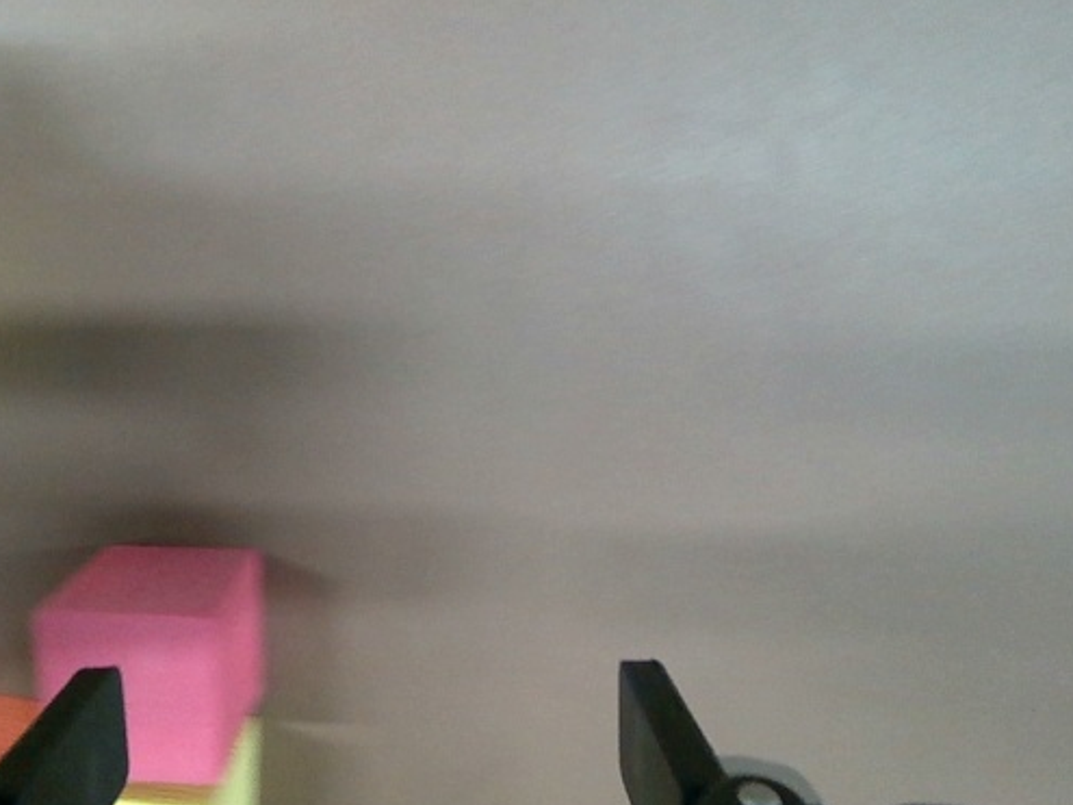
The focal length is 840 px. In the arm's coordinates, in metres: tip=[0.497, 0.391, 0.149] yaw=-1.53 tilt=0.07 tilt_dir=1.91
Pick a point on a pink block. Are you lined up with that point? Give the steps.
Pink block: pixel (172, 615)
Going straight down, the gripper lands at: (425, 472)
Error right in the image ≈ -0.078 m
Error up in the image ≈ -0.033 m
Image right, in the arm's axes = (cos(yaw), sin(yaw)) = (cos(-1.53), sin(-1.53)) = (0.041, -0.999)
Image up, in the arm's axes = (-sin(yaw), cos(yaw)) = (0.999, 0.041)
Move = error right × image right + error up × image up = -0.078 × (0.041, -0.999) + (-0.033) × (0.999, 0.041) = (-0.036, 0.077) m
Goal = tip + move = (0.497, 0.391) + (-0.036, 0.077) = (0.461, 0.468) m
Distance to move = √((-0.036)² + 0.077²) = 0.085 m
Lined up (within 0.02 m)? 0.085 ≥ 0.02, so no
